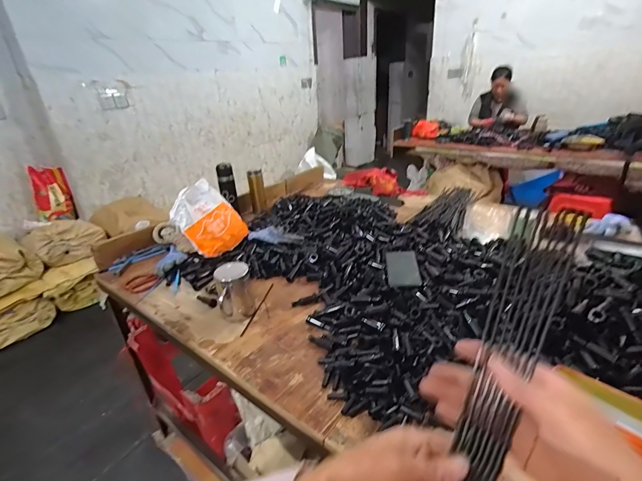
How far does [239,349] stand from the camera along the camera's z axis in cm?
71.0

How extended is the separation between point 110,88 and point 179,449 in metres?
2.16

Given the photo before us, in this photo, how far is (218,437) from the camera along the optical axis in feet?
3.53

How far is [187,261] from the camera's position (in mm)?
1004

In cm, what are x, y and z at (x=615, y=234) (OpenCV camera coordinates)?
(87.3, -1.8, 100.9)

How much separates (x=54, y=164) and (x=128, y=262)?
144.8cm

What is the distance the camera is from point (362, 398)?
1.880ft

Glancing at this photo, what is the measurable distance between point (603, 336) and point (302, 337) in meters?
0.56

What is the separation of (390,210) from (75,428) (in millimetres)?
1487

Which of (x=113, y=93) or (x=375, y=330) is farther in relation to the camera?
(x=113, y=93)

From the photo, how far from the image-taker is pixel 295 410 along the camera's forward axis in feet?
1.90

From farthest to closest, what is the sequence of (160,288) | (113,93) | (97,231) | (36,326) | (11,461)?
(113,93) → (97,231) → (36,326) → (11,461) → (160,288)

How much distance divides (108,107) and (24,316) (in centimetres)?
124.1

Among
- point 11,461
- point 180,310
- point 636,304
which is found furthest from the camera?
point 11,461

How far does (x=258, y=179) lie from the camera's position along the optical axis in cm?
133.4

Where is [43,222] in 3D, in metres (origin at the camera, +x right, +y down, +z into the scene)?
(-1.698, -0.109, 2.083)

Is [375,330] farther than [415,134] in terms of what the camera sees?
No

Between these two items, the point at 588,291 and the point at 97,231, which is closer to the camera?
the point at 588,291

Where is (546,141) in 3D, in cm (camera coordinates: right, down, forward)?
(135.9, -59.6, 204.7)

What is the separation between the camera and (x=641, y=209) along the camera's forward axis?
174.8cm

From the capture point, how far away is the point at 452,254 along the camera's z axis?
90.9cm

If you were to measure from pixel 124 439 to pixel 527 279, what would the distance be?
5.201ft

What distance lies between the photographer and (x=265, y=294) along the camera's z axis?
87.9 centimetres
